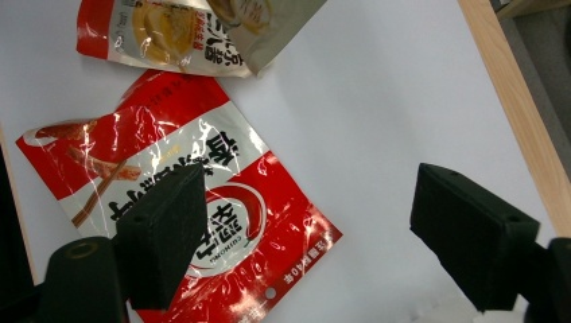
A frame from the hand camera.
What's the distance from my viewpoint to the big red packet at (280,211) in inches?
10.1
Need the closer of the spot at pixel (319,132) and the spot at pixel (61,203) to the camera.
spot at pixel (61,203)
Please compare the spot at pixel (173,53) and the spot at pixel (451,116) and say which is nearer to the camera.
spot at pixel (173,53)
How far does the spot at pixel (319,132) sit from the big red packet at (280,211) in inches?
3.4
Looking at this photo, what's the depth of the spot at pixel (20,222) in inches?
8.3
Need depth of the spot at pixel (400,125) from the camera. Report lengths in inches.
12.3
